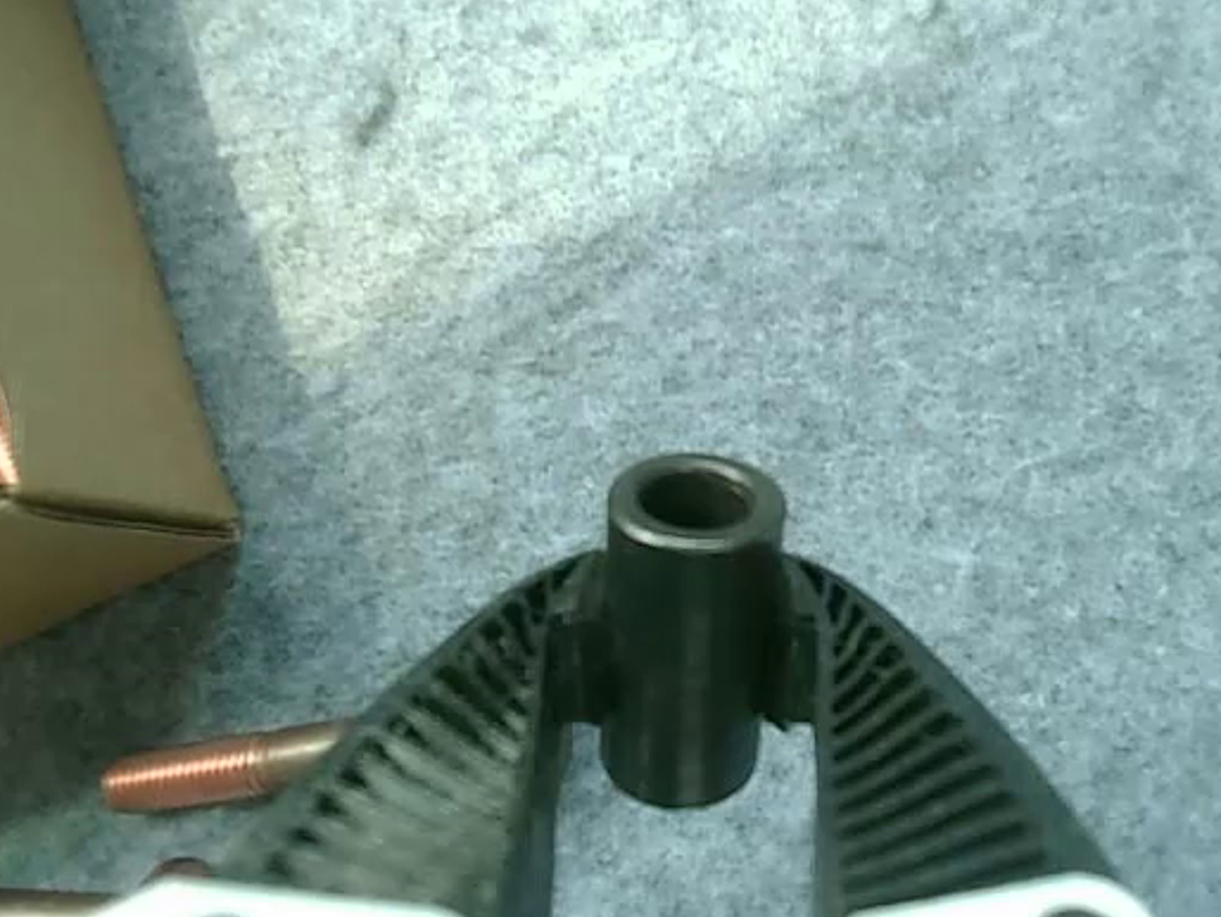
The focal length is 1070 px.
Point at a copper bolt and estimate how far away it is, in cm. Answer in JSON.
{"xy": [226, 770], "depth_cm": 16.6}
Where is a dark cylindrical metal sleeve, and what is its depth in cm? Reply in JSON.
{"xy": [694, 580], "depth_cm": 11.1}
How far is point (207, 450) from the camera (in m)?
0.183
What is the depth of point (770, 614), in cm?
11.9
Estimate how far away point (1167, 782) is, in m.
0.159
